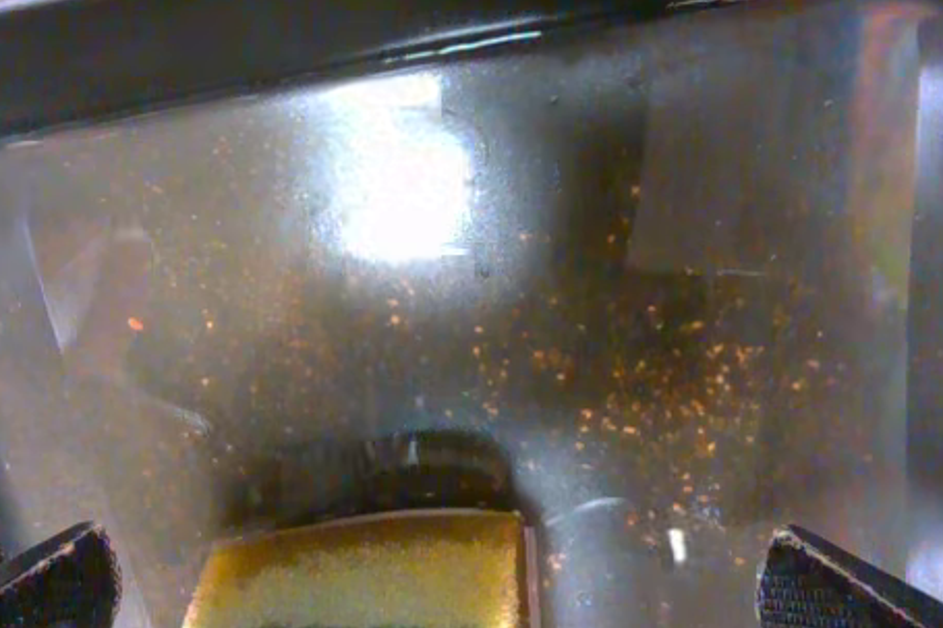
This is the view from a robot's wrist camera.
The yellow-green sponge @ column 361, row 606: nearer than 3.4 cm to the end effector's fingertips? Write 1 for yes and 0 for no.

1

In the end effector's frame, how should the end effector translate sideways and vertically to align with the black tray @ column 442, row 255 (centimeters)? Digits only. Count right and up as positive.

(+0.1, +3.6)

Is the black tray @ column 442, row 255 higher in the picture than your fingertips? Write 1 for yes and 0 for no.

1

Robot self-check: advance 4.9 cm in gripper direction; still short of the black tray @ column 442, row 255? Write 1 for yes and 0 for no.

0

